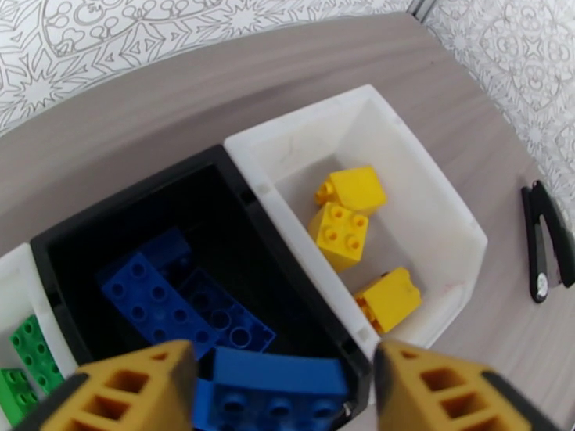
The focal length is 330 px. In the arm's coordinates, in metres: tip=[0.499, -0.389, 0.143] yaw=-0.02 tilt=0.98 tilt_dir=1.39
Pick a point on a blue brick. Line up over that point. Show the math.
Blue brick: pixel (271, 399)
Going straight down, the gripper lands at: (238, 358)
Error right in the picture ≈ -0.005 m, after correcting for the viewing angle (in raw pixels, the point is right of the landing spot)
Error up in the picture ≈ -0.013 m
Picture right, in the arm's axes = (cos(yaw), sin(yaw)) = (cos(-0.02), sin(-0.02)) = (1.000, -0.020)
Picture up, in the arm's axes = (-sin(yaw), cos(yaw)) = (0.020, 1.000)
Move = error right × picture right + error up × picture up = -0.005 × (1.000, -0.020) + (-0.013) × (0.020, 1.000) = (-0.005, -0.013) m
New position = tip + move = (0.499, -0.389) + (-0.005, -0.013) = (0.494, -0.402) m
Distance to move = √((-0.005)² + (-0.013)²) = 0.014 m
Lined up before moving (within 0.02 m)? 0.014 < 0.02, so yes
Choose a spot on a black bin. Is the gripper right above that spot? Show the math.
Black bin: pixel (208, 175)
Going straight down, the gripper lands at: (238, 358)
Error right in the picture ≈ -0.028 m
Error up in the picture ≈ 0.093 m
Picture right, in the arm's axes = (cos(yaw), sin(yaw)) = (cos(-0.02), sin(-0.02)) = (1.000, -0.020)
Picture up, in the arm's axes = (-sin(yaw), cos(yaw)) = (0.020, 1.000)
Move = error right × picture right + error up × picture up = -0.028 × (1.000, -0.020) + 0.093 × (0.020, 1.000) = (-0.026, 0.094) m
New position = tip + move = (0.499, -0.389) + (-0.026, 0.094) = (0.473, -0.295) m
Distance to move = √((-0.026)² + 0.094²) = 0.098 m
Lined up (within 0.02 m)? 0.098 ≥ 0.02, so no
